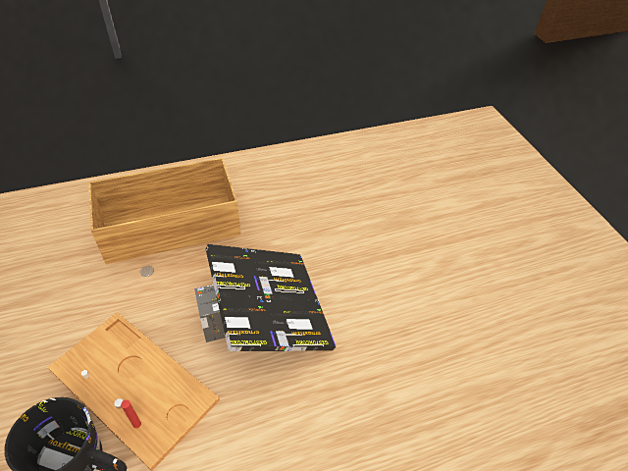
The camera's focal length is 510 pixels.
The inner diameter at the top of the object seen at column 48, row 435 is 83 mm.
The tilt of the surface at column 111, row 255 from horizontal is 90 degrees.
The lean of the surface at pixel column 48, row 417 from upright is 6 degrees.
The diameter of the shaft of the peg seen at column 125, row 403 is 10 mm.
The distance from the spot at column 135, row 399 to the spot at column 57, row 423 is 92 mm.
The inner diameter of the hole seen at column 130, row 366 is 34 mm.
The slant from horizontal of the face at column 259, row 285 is 26 degrees.
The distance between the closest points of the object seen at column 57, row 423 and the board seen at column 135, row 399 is 13 mm.
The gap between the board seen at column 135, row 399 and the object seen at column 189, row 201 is 105 mm.
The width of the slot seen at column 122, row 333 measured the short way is 23 mm.
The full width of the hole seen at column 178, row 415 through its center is 28 mm.
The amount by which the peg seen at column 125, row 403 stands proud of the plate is 59 mm.
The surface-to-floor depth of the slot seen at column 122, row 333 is 6 mm.
